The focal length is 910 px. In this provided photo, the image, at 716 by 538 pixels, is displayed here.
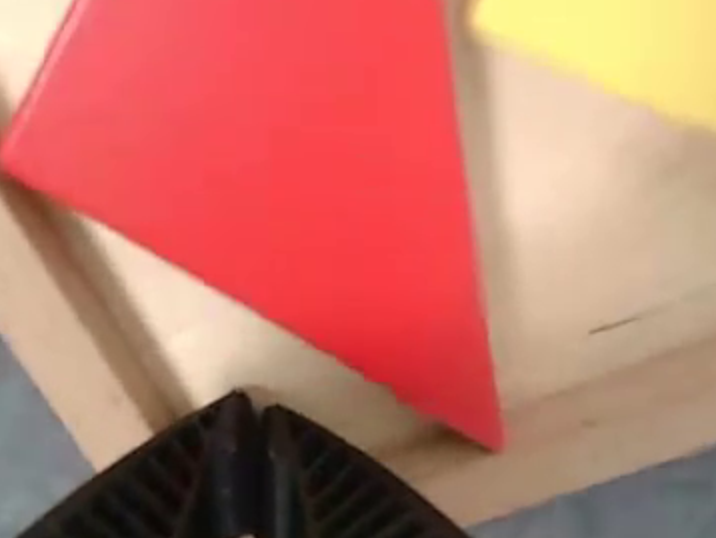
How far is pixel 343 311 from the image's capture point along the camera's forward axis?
12.0 centimetres

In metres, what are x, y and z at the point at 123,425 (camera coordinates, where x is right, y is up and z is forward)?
(-0.032, -0.021, 0.122)

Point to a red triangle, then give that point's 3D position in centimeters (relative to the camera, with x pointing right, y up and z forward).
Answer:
(281, 107), at (-0.9, 1.9, 10.8)

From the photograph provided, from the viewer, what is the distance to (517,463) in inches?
5.00

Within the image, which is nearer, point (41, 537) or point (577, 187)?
point (41, 537)

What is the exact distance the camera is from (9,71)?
0.361 ft

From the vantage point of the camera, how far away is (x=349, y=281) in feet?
0.388

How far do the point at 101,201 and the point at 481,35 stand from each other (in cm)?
5.1

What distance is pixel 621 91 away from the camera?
0.108m

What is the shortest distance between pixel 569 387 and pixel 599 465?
0.012m

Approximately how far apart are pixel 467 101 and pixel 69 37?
0.161ft

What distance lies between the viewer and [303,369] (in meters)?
0.132

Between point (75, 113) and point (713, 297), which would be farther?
point (713, 297)

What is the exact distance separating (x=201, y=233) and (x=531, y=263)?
0.045 metres

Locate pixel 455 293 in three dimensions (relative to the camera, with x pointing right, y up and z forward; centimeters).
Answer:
(1.3, -0.3, 11.9)

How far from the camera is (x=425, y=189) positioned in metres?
0.114

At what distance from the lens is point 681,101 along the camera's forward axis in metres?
0.109

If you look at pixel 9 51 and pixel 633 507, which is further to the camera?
pixel 633 507
